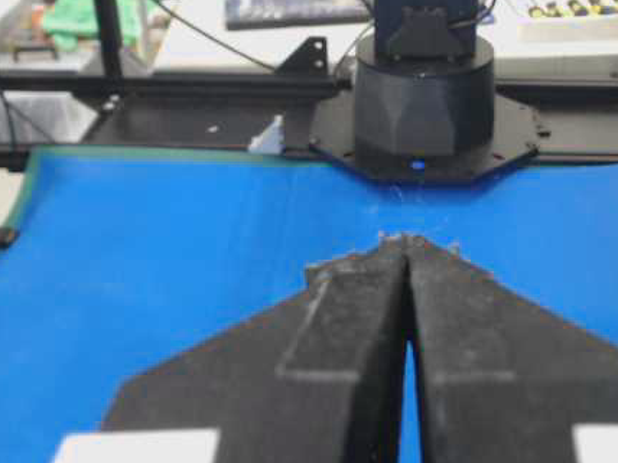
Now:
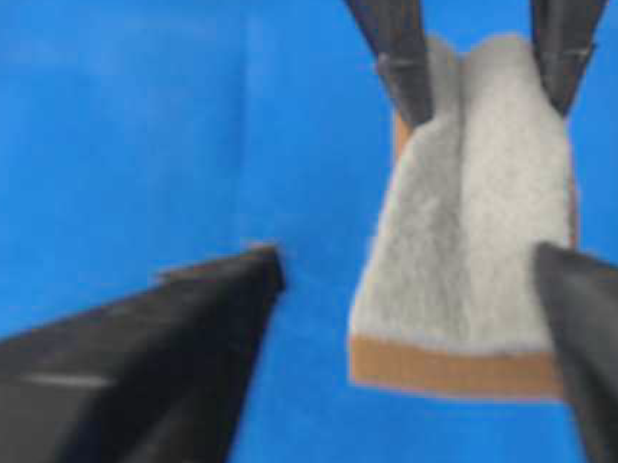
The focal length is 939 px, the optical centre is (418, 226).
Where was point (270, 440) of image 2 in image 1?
out of view
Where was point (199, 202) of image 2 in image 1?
hidden
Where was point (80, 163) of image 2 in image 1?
[128, 367]
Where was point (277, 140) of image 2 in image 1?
hidden
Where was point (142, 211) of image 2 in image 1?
hidden
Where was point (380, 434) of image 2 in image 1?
out of view
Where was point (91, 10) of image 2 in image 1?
[149, 262]
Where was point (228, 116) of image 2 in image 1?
hidden
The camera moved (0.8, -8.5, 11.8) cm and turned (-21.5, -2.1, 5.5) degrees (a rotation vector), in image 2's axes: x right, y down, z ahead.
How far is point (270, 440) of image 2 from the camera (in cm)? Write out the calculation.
In image 1: out of view, so can't triangulate
Depth ≈ 36.3 cm
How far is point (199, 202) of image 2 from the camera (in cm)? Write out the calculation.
In image 1: hidden, so can't triangulate
Depth ≈ 44.0 cm
